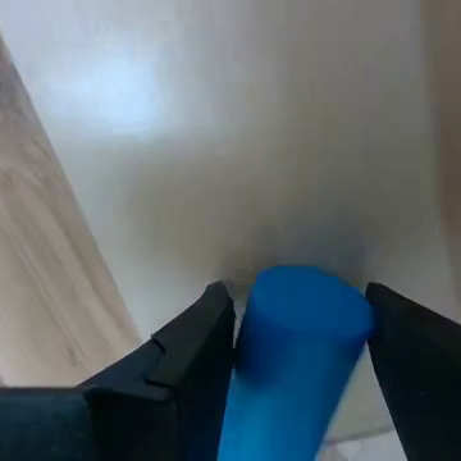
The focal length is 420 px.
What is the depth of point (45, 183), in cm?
9.6
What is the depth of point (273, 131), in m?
0.095
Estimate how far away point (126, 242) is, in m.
0.104
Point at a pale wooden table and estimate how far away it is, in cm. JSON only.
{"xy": [77, 153], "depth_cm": 9.4}
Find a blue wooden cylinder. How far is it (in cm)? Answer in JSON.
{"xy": [293, 346], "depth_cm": 8.6}
